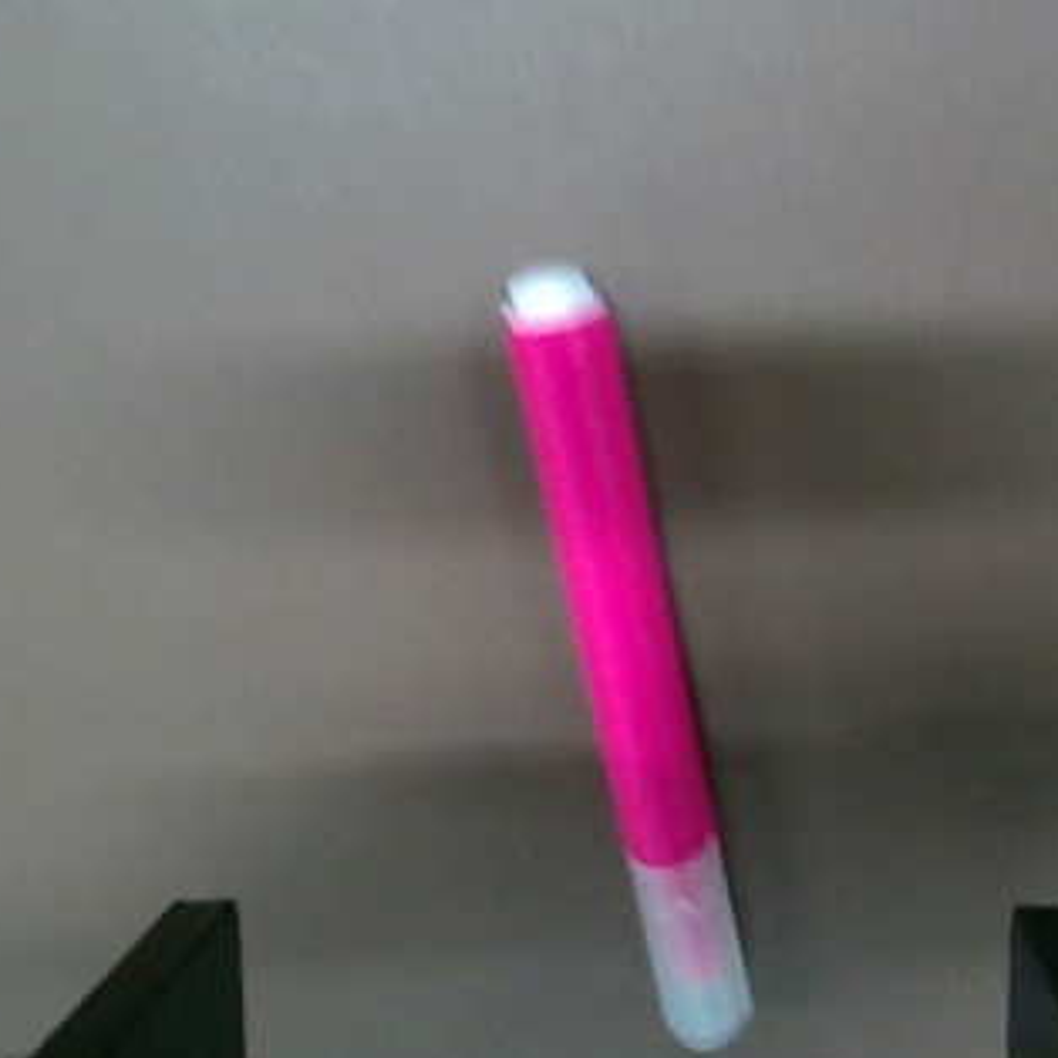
<question>Let's figure out how wide the pink marker located at [621, 648] is. [cm]</question>
<answer>About 1.6cm across.</answer>
<question>Along the viewing direction, how far away is the pink marker located at [621, 648]? [cm]</question>
<answer>Looks like 20.7cm.</answer>
